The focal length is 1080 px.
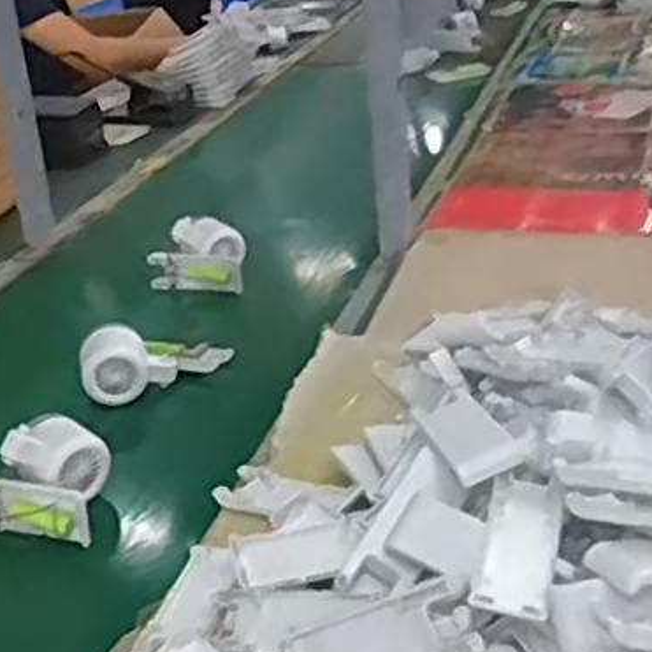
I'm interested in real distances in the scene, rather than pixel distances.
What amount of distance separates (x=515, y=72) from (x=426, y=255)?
77.0 cm

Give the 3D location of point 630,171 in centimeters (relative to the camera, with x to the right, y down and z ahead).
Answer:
(37.5, -19.4, 139.3)

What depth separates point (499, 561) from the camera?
0.605 m

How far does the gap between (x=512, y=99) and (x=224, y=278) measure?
2.357 ft

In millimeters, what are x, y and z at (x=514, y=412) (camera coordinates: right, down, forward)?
(115, 53, 697)

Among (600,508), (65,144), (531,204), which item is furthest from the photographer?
(65,144)

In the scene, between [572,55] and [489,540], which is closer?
[489,540]

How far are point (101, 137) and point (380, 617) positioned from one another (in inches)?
46.29

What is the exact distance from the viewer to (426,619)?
1.841 ft

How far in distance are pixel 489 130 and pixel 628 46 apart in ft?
1.606

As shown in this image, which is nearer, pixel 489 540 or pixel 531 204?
pixel 489 540

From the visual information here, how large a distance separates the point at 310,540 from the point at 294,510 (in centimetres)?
2.9

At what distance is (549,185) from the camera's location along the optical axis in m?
1.266

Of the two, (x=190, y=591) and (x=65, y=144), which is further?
(x=65, y=144)

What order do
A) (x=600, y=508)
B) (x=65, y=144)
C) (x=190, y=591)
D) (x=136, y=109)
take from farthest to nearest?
(x=136, y=109), (x=65, y=144), (x=190, y=591), (x=600, y=508)

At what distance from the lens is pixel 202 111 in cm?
174.0

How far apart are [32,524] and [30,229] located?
571 millimetres

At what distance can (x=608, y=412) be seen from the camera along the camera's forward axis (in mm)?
659

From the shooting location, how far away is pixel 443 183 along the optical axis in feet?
4.274

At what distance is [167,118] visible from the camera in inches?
67.70

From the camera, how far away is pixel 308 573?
0.664 meters

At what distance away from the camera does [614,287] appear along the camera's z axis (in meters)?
1.096

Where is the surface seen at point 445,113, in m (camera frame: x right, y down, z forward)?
(0.204, -0.367, 1.882)
